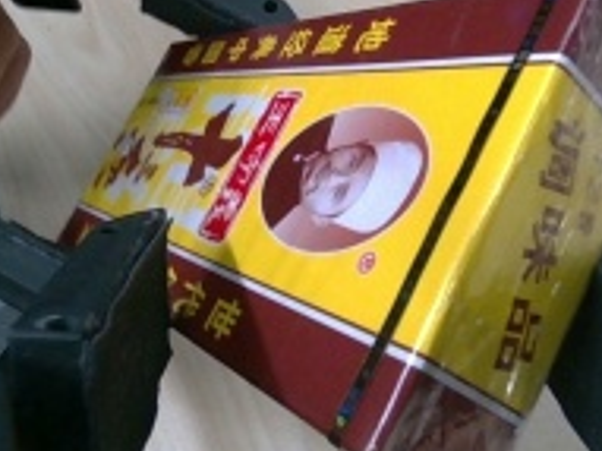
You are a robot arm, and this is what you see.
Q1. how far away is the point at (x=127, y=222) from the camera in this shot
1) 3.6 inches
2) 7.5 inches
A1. 1)

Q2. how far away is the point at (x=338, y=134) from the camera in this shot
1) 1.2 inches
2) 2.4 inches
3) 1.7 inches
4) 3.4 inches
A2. 4)

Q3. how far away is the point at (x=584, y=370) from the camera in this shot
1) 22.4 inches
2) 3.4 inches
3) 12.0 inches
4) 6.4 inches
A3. 2)

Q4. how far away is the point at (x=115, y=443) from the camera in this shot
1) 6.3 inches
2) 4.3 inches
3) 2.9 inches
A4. 3)

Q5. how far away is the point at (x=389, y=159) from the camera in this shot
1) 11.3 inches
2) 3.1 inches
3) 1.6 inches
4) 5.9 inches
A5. 2)

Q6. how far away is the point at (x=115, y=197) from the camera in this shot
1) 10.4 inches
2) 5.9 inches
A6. 2)

